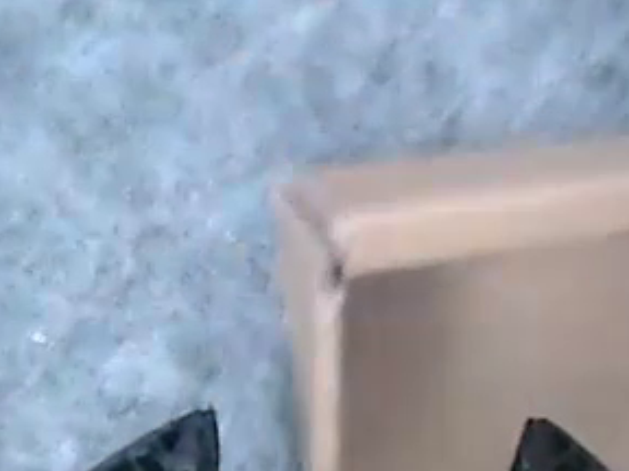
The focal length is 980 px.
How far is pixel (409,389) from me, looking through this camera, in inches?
5.6 in

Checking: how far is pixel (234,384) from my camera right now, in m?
0.139 m

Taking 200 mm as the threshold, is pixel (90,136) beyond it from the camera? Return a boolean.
false

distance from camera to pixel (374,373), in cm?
14.0 cm

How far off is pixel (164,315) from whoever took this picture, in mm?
137 mm

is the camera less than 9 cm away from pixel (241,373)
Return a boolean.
false

